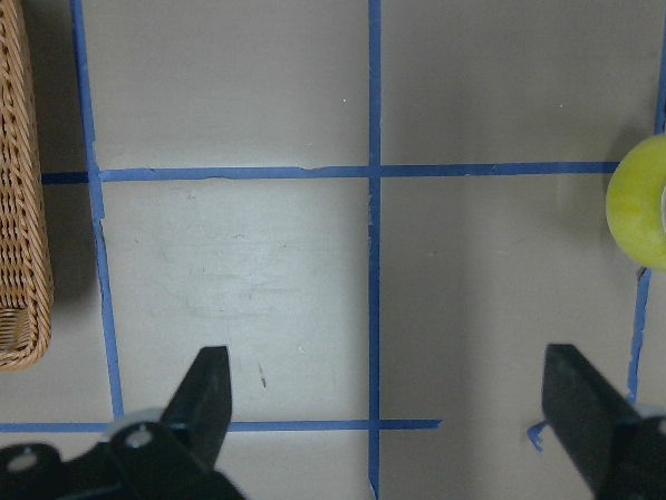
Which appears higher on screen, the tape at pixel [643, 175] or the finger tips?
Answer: the tape at pixel [643, 175]
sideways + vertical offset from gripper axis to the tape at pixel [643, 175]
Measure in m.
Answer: 0.203 right, 0.031 up
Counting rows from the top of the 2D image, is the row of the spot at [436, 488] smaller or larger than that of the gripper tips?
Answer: larger
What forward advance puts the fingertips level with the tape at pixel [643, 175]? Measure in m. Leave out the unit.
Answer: 0.246
